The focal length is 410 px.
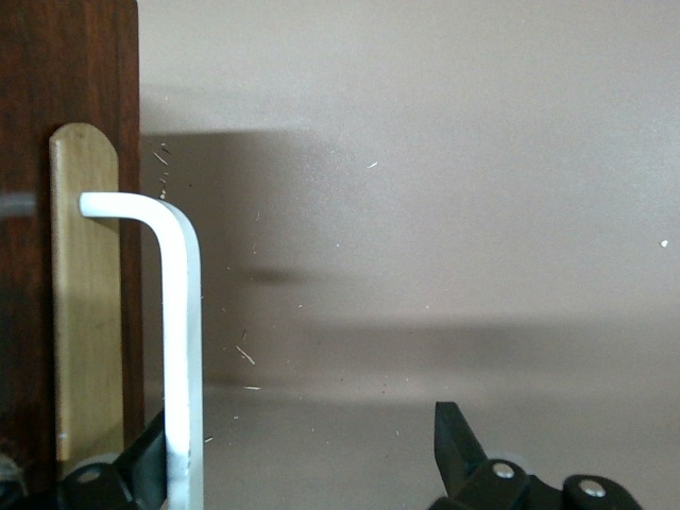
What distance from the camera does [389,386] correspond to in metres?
0.270

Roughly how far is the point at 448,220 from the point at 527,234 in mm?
50

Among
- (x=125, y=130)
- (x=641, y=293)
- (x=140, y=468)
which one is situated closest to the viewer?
(x=140, y=468)

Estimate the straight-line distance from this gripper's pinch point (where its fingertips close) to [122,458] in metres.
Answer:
0.072

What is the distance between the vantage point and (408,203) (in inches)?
10.36

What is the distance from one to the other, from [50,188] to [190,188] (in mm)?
149

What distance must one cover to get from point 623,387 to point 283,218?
9.54 inches

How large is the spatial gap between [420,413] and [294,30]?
26.1 cm

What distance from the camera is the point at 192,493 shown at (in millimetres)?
125

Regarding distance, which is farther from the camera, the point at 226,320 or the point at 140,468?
the point at 226,320

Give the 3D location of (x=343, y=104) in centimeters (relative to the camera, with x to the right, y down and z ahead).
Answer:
(0.0, -9.9, 26.3)

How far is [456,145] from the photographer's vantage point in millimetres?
259

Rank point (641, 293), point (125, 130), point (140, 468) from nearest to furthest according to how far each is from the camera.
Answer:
point (140, 468), point (125, 130), point (641, 293)

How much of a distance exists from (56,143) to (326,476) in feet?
0.815

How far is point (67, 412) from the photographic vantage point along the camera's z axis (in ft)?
0.409

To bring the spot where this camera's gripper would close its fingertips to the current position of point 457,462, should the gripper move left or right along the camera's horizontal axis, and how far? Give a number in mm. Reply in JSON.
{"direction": "right", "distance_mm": 44}

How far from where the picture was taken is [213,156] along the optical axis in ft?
0.884

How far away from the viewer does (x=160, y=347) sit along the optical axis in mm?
275

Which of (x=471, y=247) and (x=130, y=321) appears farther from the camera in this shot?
(x=471, y=247)

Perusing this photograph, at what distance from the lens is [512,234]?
0.259 metres

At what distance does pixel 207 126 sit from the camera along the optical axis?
26.9 cm

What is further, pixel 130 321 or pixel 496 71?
pixel 496 71

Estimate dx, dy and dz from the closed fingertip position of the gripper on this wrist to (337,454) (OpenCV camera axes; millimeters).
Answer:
(6, 68, 110)

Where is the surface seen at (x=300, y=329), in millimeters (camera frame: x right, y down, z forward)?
(-28, 46, 272)

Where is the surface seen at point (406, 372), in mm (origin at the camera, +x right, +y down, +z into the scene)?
(41, 74, 269)

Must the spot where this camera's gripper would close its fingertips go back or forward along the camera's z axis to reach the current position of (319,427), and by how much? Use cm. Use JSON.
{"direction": "forward", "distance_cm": 11.0}

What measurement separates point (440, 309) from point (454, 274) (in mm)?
24
